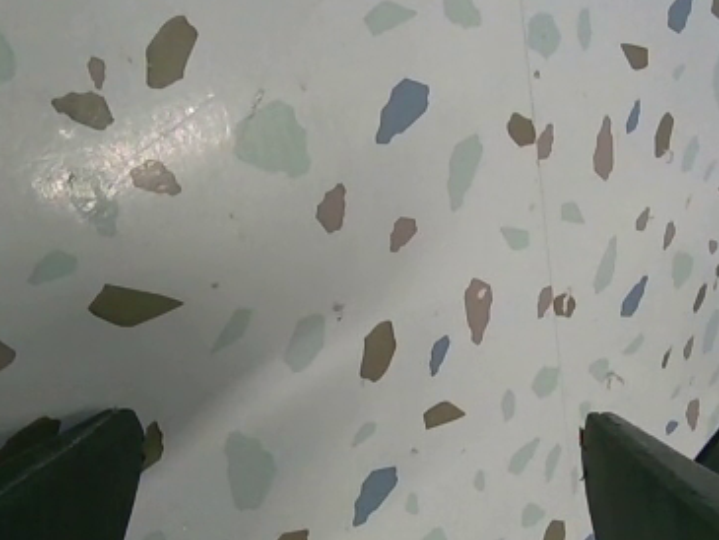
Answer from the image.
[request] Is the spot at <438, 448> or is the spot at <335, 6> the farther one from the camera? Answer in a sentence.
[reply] In this photo, of the spot at <438, 448> and the spot at <335, 6>, the more distant one is the spot at <438, 448>.
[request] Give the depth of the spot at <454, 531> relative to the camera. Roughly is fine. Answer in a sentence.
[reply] The estimated depth of the spot at <454, 531> from the camera is 9 in.
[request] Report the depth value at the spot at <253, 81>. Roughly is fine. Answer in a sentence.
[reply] The camera's distance to the spot at <253, 81> comes out to 6 in.
